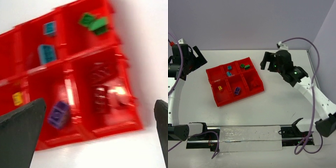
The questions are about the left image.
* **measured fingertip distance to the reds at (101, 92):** 29.0 cm.
